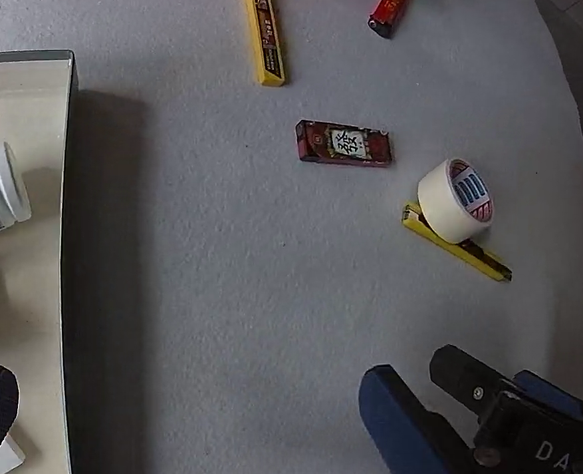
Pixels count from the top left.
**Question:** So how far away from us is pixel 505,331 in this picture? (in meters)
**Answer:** 0.306

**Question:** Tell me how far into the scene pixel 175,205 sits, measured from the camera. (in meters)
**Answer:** 0.209

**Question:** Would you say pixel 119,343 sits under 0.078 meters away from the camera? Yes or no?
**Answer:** no

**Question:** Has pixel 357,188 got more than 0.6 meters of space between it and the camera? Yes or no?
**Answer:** no

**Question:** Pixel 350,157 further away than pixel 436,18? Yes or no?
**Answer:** no

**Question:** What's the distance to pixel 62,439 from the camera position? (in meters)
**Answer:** 0.162

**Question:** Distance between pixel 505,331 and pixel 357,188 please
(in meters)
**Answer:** 0.182

